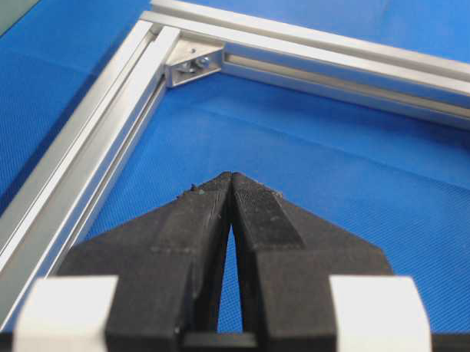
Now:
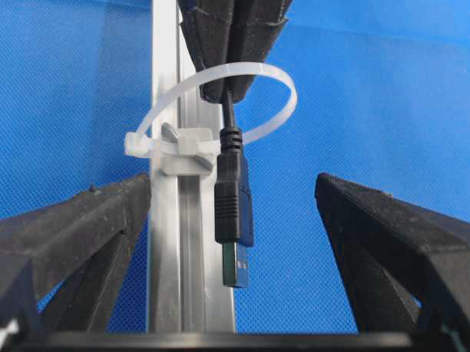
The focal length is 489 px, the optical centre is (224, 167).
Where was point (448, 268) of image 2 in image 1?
on the gripper
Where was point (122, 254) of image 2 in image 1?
on the gripper
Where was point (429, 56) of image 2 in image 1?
out of view
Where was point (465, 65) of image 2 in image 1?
out of view
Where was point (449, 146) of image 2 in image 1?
out of view
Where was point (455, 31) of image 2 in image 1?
out of view
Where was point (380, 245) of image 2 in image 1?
on the gripper
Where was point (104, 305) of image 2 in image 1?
on the gripper
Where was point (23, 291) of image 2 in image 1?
on the gripper
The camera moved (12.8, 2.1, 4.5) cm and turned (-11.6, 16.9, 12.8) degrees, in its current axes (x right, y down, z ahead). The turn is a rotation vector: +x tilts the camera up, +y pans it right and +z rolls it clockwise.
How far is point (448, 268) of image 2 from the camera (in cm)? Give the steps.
Same point in image 1: it moves with the camera, so can't triangulate
Estimated depth: about 7.9 cm
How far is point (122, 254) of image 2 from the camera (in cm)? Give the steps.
Same point in image 1: it moves with the camera, so can't triangulate
Estimated depth: about 13.6 cm
